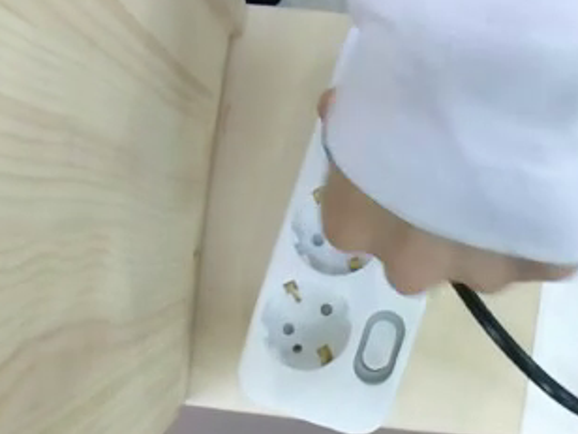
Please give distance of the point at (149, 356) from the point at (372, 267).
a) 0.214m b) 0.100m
b) 0.100m
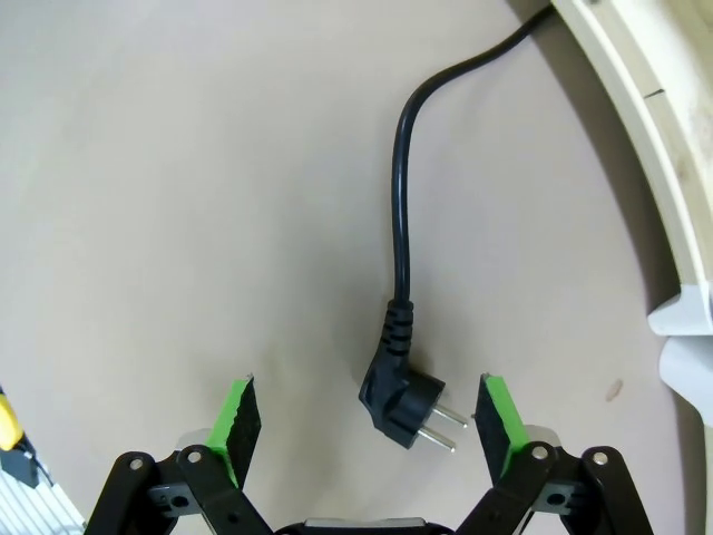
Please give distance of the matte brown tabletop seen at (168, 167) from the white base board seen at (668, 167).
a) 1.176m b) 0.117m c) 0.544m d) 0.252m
d) 0.252m
